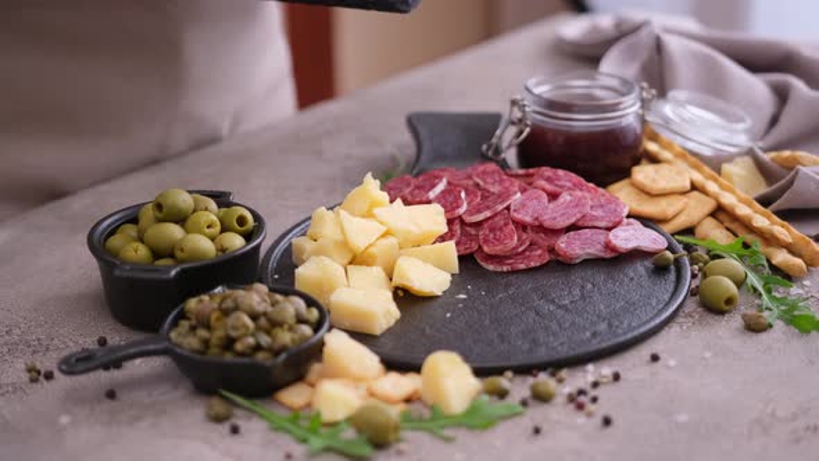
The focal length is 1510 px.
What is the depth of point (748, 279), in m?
0.930
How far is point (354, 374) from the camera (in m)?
0.821
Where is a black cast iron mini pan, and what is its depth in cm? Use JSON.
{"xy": [213, 365], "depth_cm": 80.1}
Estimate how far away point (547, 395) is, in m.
0.812
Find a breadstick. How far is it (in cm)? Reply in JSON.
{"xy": [765, 246], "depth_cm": 97.6}
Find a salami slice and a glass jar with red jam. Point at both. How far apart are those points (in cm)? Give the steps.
Salami slice: pixel (512, 260), depth: about 94.9 cm
Glass jar with red jam: pixel (583, 125), depth: about 105.0 cm
Offset in the image plane: about 10.7 cm
Depth offset = 105.0 - 94.9 = 10.1 cm
Straight-line distance = sqrt(offset in the image plane^2 + depth offset^2) = sqrt(10.7^2 + 10.1^2) = 14.7 cm
